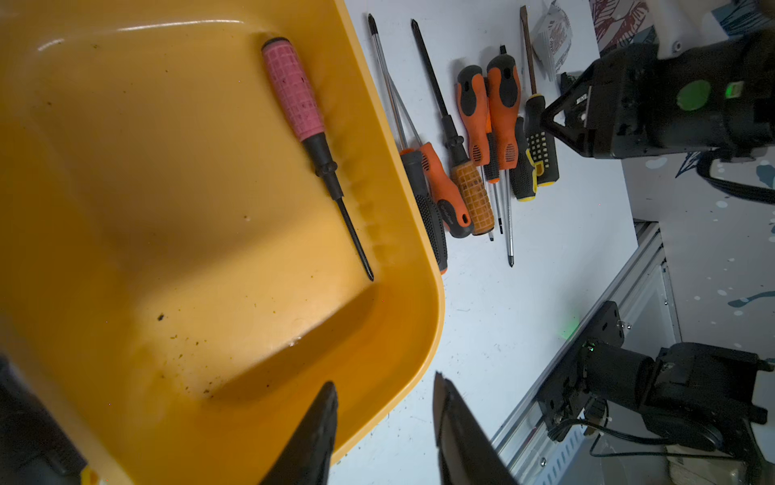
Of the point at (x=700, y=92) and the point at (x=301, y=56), the point at (x=301, y=56) is lower.
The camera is 0.197 m above the tabletop.
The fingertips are 0.114 m off the tabletop.
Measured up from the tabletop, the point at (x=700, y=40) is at 0.144 m.
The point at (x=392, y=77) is 0.000 m above the tabletop.
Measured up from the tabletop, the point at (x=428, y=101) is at 0.000 m.
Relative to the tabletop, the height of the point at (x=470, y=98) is 0.018 m.
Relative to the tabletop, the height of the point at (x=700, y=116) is 0.149 m.
